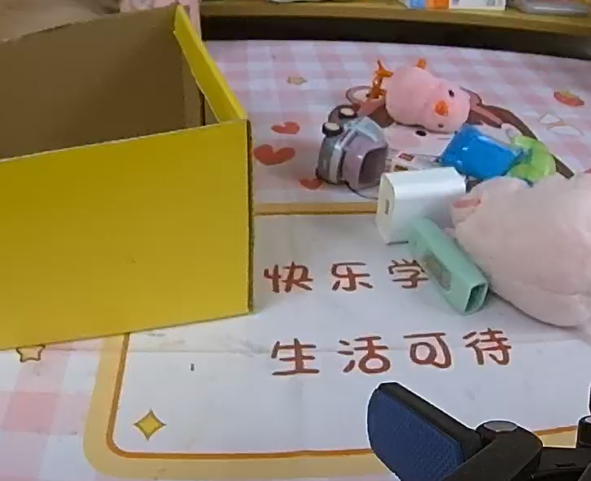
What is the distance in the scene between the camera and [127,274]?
30.0cm

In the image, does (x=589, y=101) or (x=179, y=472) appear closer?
(x=179, y=472)

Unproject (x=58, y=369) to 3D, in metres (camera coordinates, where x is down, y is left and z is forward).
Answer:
(0.069, 0.124, 0.300)

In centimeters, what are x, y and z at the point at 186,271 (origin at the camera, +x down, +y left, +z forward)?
(1.6, 5.6, 31.1)

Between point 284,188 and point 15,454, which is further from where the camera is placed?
point 284,188

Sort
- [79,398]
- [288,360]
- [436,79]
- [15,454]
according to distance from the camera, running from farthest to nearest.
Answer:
[436,79] > [288,360] > [79,398] > [15,454]

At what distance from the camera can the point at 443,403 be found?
0.298m

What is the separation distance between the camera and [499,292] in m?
0.347

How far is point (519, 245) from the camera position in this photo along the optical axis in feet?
1.058

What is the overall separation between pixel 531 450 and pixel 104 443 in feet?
0.739

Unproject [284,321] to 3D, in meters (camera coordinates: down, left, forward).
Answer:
(0.045, 0.005, 0.340)

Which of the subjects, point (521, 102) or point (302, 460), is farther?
point (521, 102)

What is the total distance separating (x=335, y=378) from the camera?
1.013 ft

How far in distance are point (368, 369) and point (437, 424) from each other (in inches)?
7.99

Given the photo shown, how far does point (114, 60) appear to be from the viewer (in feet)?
1.436

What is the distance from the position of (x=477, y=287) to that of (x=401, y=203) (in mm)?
71

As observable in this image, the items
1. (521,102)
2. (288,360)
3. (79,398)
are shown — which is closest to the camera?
(79,398)

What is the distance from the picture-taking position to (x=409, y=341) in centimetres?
33.2

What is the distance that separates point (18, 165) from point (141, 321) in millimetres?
115

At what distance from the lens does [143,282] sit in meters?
0.306

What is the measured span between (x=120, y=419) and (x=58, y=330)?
65mm

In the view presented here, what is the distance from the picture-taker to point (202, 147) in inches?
10.65

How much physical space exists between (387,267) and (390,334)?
0.191 ft
